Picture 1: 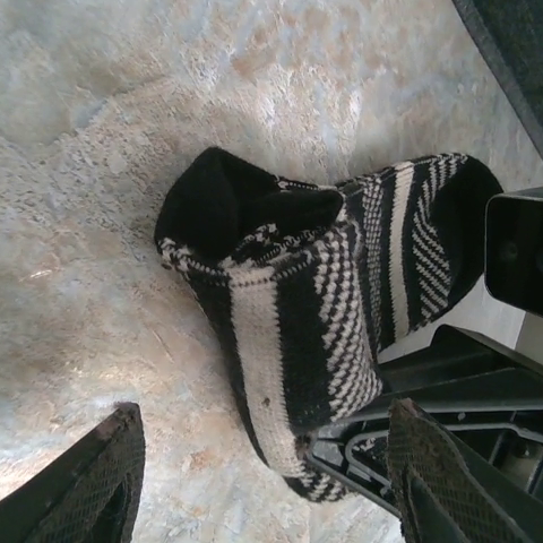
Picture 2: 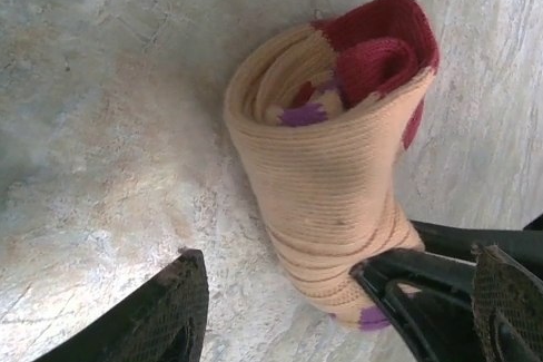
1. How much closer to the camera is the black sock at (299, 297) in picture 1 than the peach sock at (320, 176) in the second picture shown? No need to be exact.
3 cm
